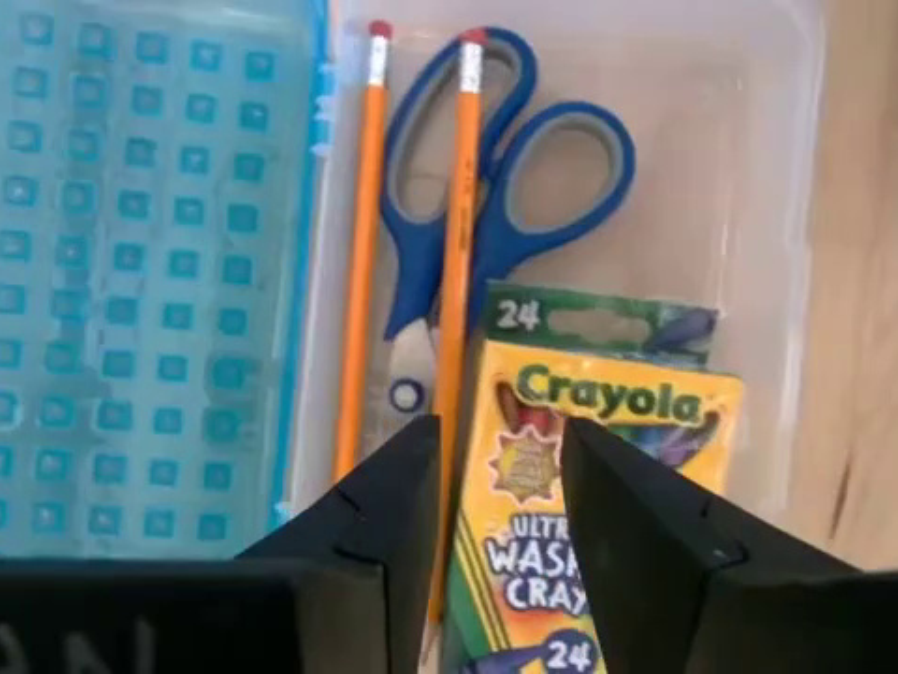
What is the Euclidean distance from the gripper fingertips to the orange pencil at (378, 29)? 13.7 centimeters
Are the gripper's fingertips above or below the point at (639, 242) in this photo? below
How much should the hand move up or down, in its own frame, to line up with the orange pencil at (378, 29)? 8.2 centimeters up
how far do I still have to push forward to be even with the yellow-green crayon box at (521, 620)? 3.5 centimeters
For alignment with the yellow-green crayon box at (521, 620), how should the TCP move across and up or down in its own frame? 1.0 centimeters to the right / 7.4 centimeters down
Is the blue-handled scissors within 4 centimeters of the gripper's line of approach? yes
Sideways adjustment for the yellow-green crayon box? 1.0 centimeters to the right
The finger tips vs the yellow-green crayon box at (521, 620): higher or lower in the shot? higher
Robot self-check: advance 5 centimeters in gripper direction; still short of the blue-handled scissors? yes
